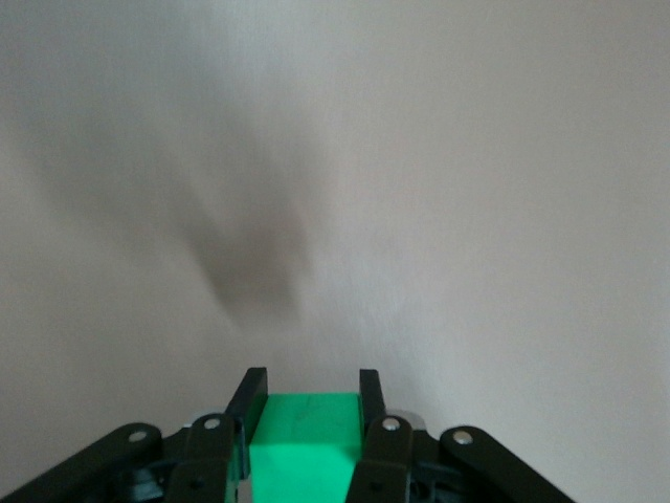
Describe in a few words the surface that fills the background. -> A plain, pale grey surface
Can you tell me whether the spot at pixel [529, 94] or the spot at pixel [447, 337] is closer to the camera? -> The spot at pixel [529, 94], by the look of it.
For this image, determine the depth of the spot at pixel [163, 137]. -> It's roughly 20.2 cm from the lens.
depth from camera for the green cube at [310, 439] -> The depth is 13.1 cm.
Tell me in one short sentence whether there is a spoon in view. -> No, there is no spoon in view.
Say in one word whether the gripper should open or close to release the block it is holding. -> Open
